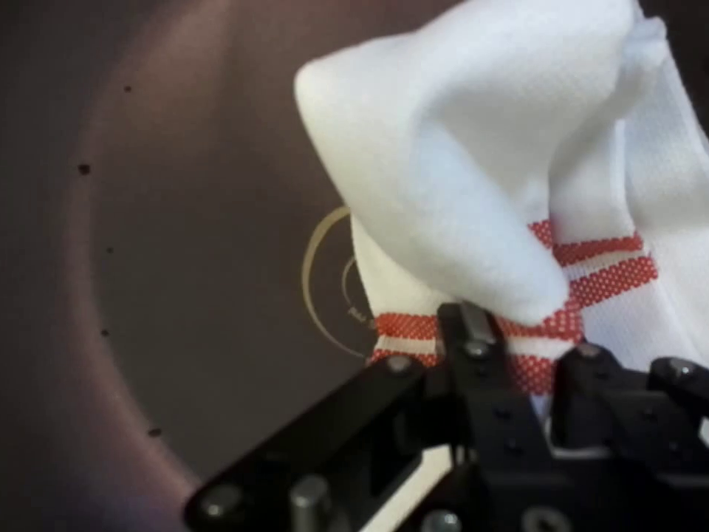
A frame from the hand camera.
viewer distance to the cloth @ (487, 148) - 13.0 cm
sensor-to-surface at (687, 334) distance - 15.5 cm
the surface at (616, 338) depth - 15.1 cm
